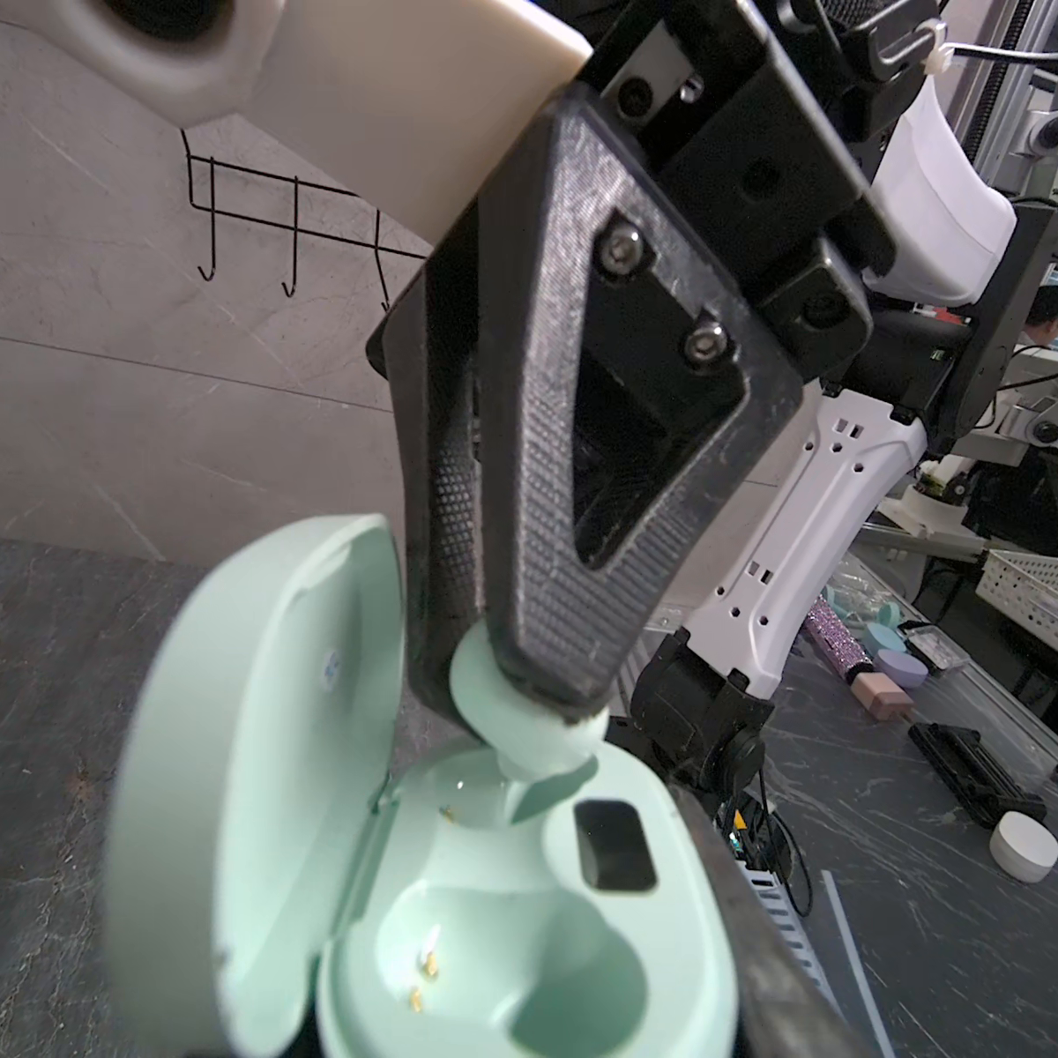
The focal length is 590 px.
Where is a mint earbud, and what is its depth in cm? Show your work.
Position in the image: (536, 742)
Edges: (451, 669), (584, 763)
Size in the image = √((584 − 451)² + (763 − 669)²) = 163 px
Physical size ≈ 2.0 cm
Distance from the camera = focal length × physical size / size in the image = 590 × 2.0 / 163 = 7.2 cm
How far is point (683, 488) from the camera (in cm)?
9.1
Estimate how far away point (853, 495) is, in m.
0.371
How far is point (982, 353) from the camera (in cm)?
34.4
